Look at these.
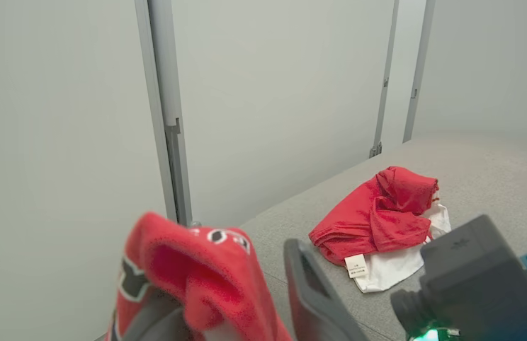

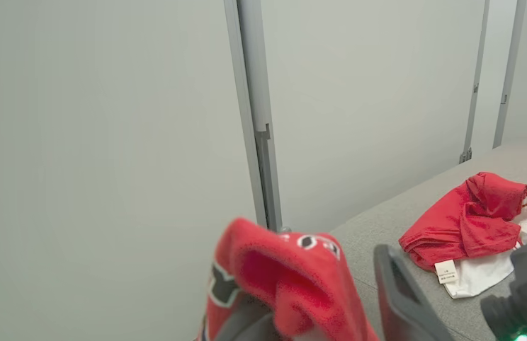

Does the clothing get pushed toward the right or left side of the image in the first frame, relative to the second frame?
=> left
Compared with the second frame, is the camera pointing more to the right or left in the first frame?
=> right
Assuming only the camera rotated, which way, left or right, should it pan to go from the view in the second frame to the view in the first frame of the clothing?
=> right
